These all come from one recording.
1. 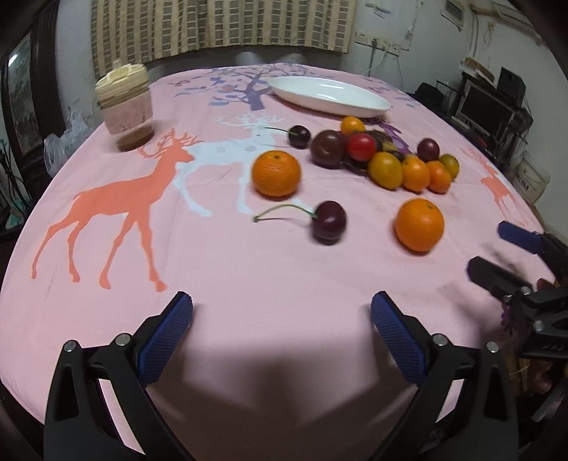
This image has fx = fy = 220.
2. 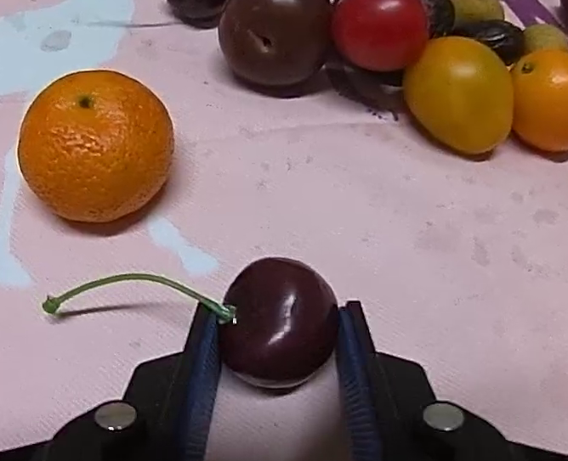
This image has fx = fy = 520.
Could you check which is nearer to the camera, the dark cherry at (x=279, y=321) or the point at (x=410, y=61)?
The dark cherry at (x=279, y=321), I think.
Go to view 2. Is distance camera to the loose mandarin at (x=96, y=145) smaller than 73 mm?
No.
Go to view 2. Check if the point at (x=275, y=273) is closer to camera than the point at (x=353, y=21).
Yes.
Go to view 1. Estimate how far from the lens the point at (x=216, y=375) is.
97 mm, roughly.
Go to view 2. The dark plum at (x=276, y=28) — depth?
Close to 159 mm.
